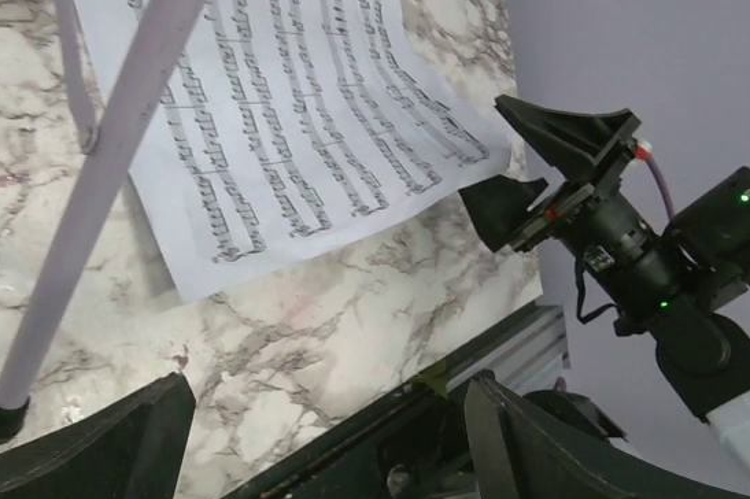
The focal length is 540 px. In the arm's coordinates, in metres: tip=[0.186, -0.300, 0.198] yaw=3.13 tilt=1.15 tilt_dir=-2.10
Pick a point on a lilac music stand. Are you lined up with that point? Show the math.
Lilac music stand: at (172, 14)
Where the gripper would land if it went straight down: (67, 370)
Error right in the picture ≈ -0.033 m (as if seen from straight overhead; perspective puts the point's pixel right of the landing spot)
Error up in the picture ≈ 0.104 m
Picture right, in the arm's axes = (cos(yaw), sin(yaw)) = (cos(3.13), sin(3.13)) = (-1.000, 0.012)
Picture up, in the arm's axes = (-sin(yaw), cos(yaw)) = (-0.012, -1.000)
Move = error right × picture right + error up × picture up = -0.033 × (-1.000, 0.012) + 0.104 × (-0.012, -1.000) = (0.032, -0.104) m
Target = tip + move = (0.186, -0.300) + (0.032, -0.104) = (0.218, -0.404) m
Distance to move = √(0.032² + (-0.104)²) = 0.109 m
Lined up (within 0.02 m)? 0.109 ≥ 0.02, so no
